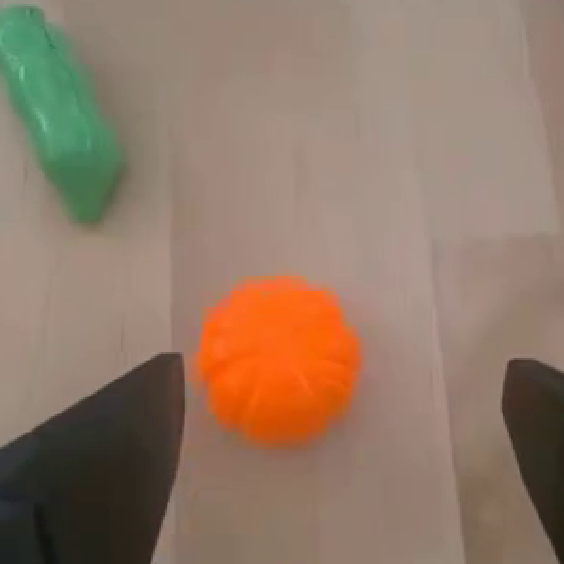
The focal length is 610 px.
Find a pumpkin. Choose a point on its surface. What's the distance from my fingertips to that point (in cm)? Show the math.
Where the fingertips would meet: at (348, 396), depth ≈ 10.9 cm
Pumpkin: at (277, 358), depth ≈ 17.9 cm
Ahead = object depth − fingertip depth = 17.9 − 10.9 = 7.0 cm
Right of the fingertips ≈ -1.4 cm
Down from the fingertips ≈ 0.1 cm
Distance = √(ahead² + right² + down²) = √(7.0² + (-1.4)² + 0.1²) = 7.1 cm
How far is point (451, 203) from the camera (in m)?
0.23
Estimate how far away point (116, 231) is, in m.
0.23
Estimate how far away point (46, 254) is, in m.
0.23
